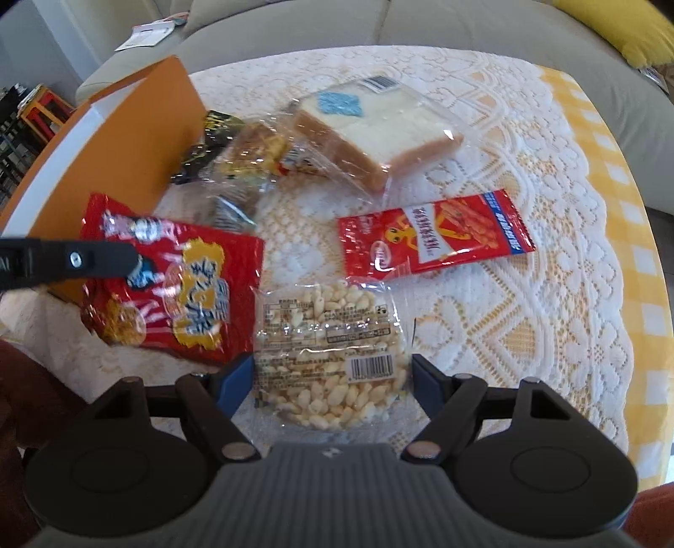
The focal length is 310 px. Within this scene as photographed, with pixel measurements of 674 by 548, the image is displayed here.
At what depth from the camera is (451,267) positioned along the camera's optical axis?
0.698 feet

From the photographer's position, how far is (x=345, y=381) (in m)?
0.123

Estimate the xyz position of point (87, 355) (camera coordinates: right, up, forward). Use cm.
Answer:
(-24.8, -7.1, 24.2)

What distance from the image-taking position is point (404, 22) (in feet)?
1.503

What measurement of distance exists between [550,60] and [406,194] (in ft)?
1.534

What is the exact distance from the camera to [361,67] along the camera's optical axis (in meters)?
0.365

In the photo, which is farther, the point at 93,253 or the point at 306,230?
the point at 306,230

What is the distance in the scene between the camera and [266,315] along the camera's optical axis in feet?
0.447

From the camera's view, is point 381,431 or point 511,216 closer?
point 381,431

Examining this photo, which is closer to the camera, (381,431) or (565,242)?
(381,431)

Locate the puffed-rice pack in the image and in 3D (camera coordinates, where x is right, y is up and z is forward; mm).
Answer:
[331, 353], at (-1, -28, 127)

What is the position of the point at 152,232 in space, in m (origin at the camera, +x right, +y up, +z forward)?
(-0.104, 0.030, 0.160)

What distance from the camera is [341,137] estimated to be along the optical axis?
0.696 ft

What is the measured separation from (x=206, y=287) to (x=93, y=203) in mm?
88

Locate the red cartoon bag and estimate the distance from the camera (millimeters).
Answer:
(184, 291), 166 millimeters

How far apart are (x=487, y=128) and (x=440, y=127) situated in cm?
8.5

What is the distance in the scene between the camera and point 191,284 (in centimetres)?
16.9

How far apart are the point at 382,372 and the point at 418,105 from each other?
0.770 feet

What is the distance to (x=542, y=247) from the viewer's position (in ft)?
0.669
